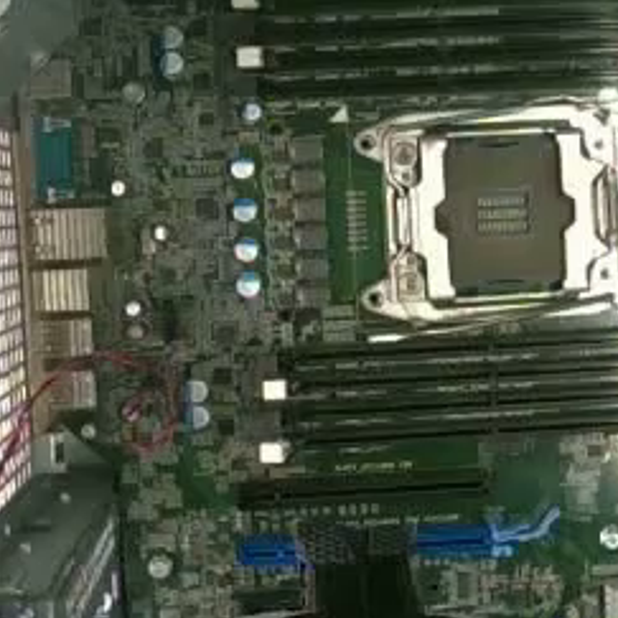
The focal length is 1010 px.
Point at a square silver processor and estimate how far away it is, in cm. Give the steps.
Pixel: (509, 199)
Edges: (491, 111), (507, 314)
Span in pixels = √((507 - 491)² + (314 - 111)²) = 204 px
Real span ≈ 7.3 cm
Depth = focal length × real span / span in pixels = 1010 × 7.3 / 204 = 36.1 cm
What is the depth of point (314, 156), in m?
0.355
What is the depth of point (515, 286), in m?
0.360
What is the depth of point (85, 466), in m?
0.355
